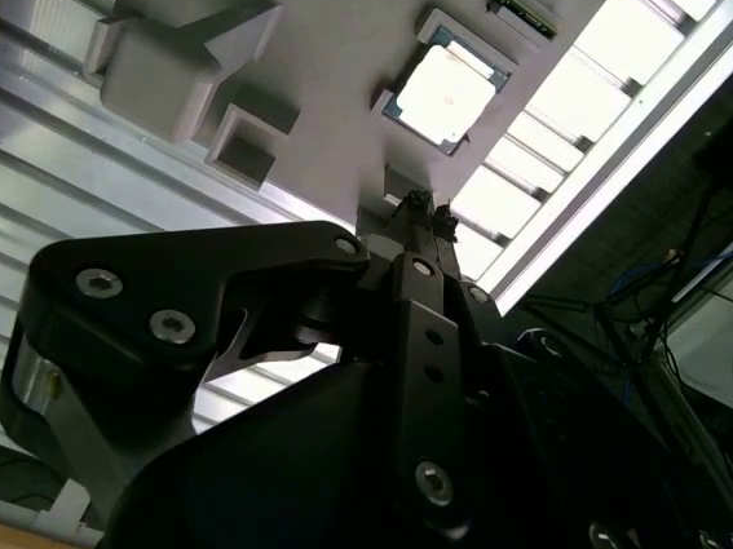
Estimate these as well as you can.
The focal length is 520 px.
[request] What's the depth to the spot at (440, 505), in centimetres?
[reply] 6.4 centimetres.
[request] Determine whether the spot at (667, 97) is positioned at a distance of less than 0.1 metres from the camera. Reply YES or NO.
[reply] NO.
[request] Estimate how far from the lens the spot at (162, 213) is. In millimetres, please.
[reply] 345 millimetres.
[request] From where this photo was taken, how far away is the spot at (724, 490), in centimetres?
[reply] 99.8 centimetres.
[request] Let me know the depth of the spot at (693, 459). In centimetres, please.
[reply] 102.2 centimetres.
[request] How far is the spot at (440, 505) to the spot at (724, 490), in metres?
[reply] 1.237 metres.
